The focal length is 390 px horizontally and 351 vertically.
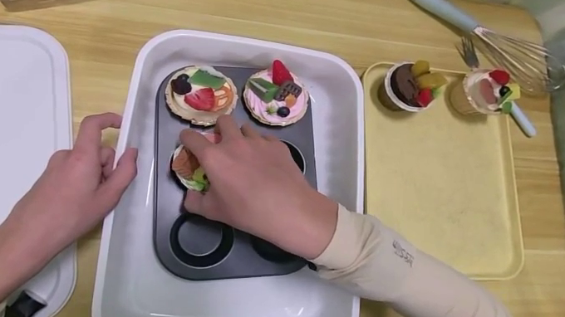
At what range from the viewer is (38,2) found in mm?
416

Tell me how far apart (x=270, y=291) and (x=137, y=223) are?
6.68 inches

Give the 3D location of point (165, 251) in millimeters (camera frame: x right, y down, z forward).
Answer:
(-120, 105, 393)

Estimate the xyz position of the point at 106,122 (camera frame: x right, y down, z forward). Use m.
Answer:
(-0.160, -0.037, 0.341)

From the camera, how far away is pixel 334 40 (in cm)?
53.1

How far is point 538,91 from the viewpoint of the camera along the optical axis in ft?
1.948

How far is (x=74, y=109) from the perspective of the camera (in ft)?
1.371

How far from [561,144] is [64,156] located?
64.3cm

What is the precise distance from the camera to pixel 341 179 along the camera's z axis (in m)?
0.468

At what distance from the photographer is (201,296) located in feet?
1.378

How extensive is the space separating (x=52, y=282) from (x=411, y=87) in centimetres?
45.5

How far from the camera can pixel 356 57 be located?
21.37 inches

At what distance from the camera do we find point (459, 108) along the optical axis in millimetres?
559

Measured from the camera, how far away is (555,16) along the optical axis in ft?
1.996

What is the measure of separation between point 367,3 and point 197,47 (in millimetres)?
276

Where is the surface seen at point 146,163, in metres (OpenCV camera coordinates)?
(-0.150, 0.006, 0.420)

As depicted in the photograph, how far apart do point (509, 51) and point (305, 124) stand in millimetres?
363

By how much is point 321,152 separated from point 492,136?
0.261 m
